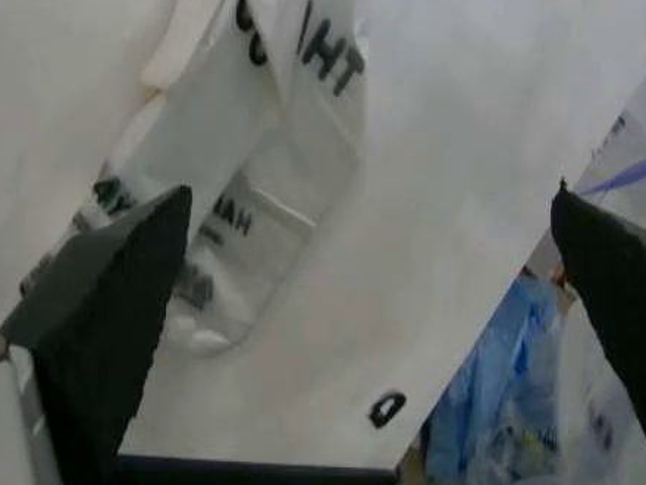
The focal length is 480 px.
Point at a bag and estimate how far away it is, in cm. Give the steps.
Position in the image: (250, 121)
Endpoints: (156, 51), (363, 134)
Span in pixels = √((363 - 156)² + (134 - 51)²) = 223 px
Actual span ≈ 18.6 cm
Distance from the camera = focal length · actual span / span in pixels = 480 · 18.6 / 223 = 40.0 cm
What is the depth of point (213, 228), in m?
0.427
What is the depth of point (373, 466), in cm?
75.6
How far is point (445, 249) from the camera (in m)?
0.604
